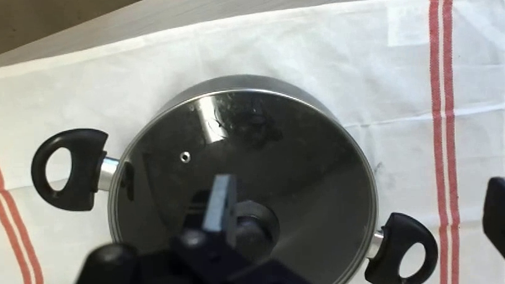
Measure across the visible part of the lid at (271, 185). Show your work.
True size ≈ 23.2 cm
Opposite edges: (124, 153), (375, 209)
Size in the image = sqrt((375 - 124)^2 + (209 - 153)^2) = 257 px
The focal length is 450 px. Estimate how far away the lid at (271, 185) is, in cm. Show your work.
Distance from the camera = focal length * true size / size in the image = 450 * 23.2 / 257 = 40.6 cm
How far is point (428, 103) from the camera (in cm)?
50.7
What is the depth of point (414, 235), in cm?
43.0
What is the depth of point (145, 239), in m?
0.430
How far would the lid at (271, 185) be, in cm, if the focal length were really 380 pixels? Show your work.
Distance from the camera = focal length * true size / size in the image = 380 * 23.2 / 257 = 34.3 cm
